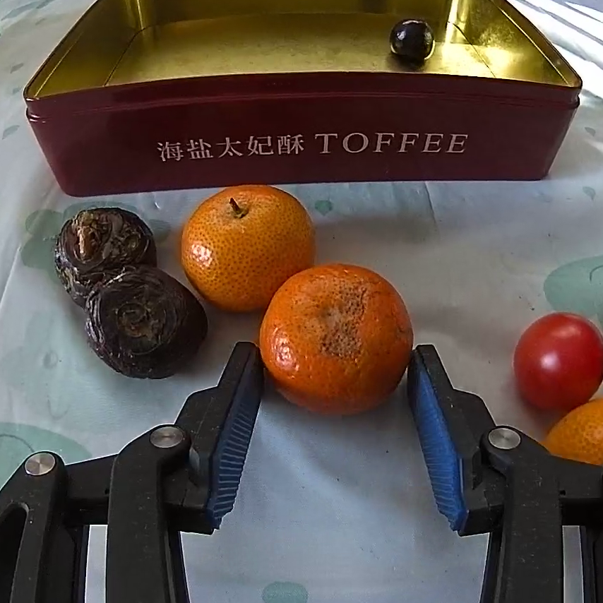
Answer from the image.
Would shifting the large orange mandarin @ (x=336, y=332) a little to the right in the picture bring it closer to the dark round fruit @ (x=147, y=323) there? -> No
From the camera's view, the red tomato @ (x=560, y=354) is on which side of the dark round fruit @ (x=147, y=323): left or right? -> Right
Suppose a straight sweep across the picture passes the red tomato @ (x=560, y=354) and then the large orange mandarin @ (x=336, y=332). Does it end on the left or right side? -> Left
